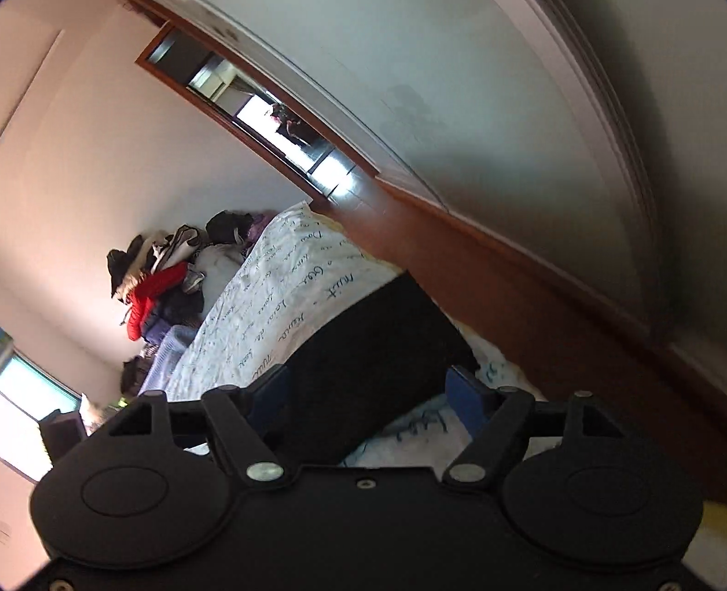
[request] How far is the spot at pixel (159, 270) from where the picture was taken? No need to be exact.
[reply] Approx. 2.2 m
[request] How far is the spot at pixel (102, 207) from where the picture was taken? No need to be exact.
[reply] Approx. 2.2 m
[request] How far is the spot at pixel (225, 136) from where the picture was taken? No need to be exact.
[reply] Approx. 2.3 m
[request] How far is the spot at pixel (204, 127) from where the picture was taken? No need to be exact.
[reply] Approx. 2.2 m
[request] How far is the spot at pixel (88, 250) from where the picture was taken? No need to be exact.
[reply] Approx. 2.3 m
[request] How far is the spot at pixel (73, 268) from where the picture was taken? No need to be exact.
[reply] Approx. 2.3 m
[request] What's the distance between the spot at pixel (88, 250) and the spot at pixel (102, 207)? No need to be exact.
[reply] Approx. 0.4 m
